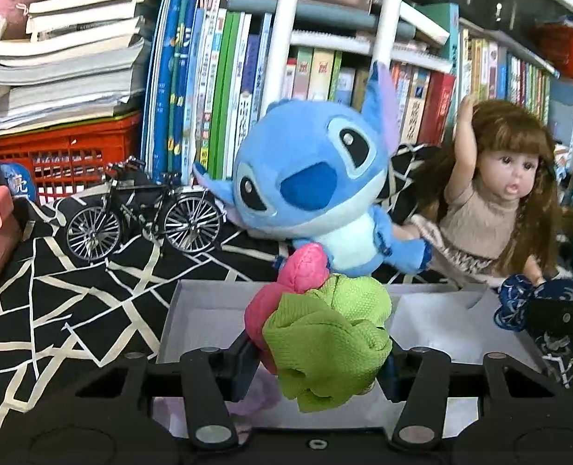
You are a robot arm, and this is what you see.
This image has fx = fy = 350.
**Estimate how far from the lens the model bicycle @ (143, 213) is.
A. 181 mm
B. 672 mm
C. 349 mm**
C. 349 mm

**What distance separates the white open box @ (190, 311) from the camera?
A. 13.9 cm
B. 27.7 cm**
B. 27.7 cm

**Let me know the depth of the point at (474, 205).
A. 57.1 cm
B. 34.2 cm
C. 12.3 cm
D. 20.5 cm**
B. 34.2 cm

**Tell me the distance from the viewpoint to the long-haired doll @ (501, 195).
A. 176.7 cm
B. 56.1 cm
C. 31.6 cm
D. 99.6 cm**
C. 31.6 cm

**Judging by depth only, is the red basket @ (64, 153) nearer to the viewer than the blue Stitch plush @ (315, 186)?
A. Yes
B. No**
B. No

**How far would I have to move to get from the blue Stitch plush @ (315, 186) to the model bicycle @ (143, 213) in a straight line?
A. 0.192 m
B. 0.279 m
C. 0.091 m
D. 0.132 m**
A. 0.192 m

